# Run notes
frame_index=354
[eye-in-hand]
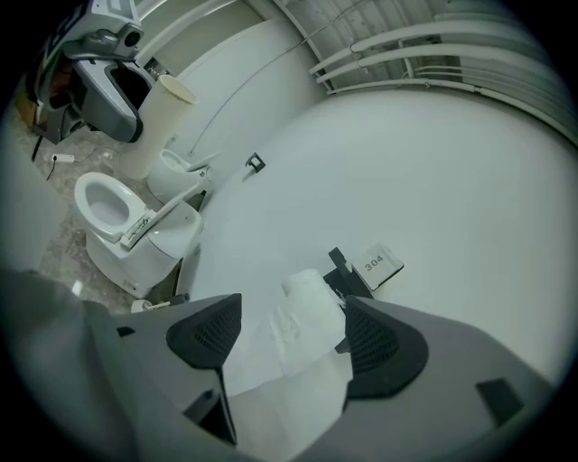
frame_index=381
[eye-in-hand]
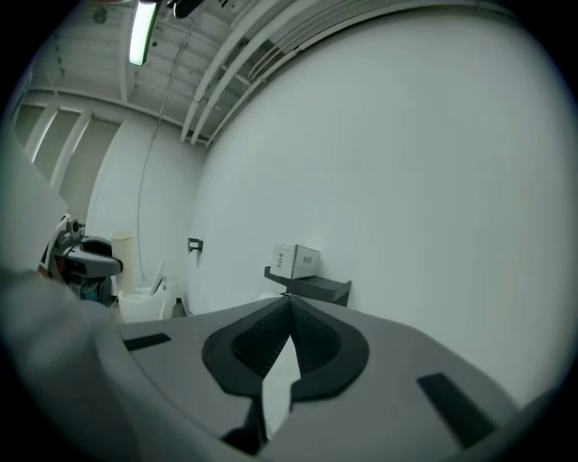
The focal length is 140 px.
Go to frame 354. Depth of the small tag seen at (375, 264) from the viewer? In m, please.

0.171 m.

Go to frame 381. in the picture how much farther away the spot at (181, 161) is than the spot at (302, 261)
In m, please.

1.468 m.

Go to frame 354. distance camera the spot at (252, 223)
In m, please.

0.643 m.

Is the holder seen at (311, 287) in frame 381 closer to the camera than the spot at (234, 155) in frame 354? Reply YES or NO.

YES.

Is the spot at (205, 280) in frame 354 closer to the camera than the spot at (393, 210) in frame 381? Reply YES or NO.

NO.

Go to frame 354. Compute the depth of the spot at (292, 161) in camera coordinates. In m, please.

0.793 m.

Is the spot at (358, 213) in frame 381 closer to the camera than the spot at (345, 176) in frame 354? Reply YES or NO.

YES.

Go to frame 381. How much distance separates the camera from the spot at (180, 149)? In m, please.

1.690 m.

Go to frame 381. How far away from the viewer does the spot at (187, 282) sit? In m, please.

1.392 m.

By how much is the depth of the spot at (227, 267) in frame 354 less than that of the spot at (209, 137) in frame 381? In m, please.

1.269 m.

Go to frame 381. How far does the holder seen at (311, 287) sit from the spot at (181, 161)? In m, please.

2.625 m.

